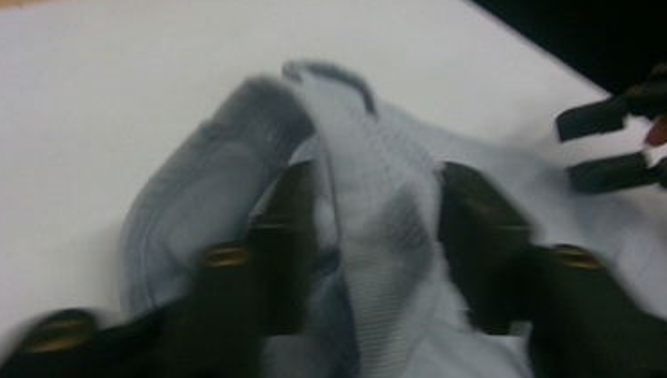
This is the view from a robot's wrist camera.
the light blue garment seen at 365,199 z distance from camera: 12.1 cm
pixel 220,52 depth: 28.9 cm
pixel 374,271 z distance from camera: 11.6 cm
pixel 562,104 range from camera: 36.3 cm
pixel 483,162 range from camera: 28.2 cm
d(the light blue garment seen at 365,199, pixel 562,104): 33.0 cm
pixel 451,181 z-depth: 9.7 cm
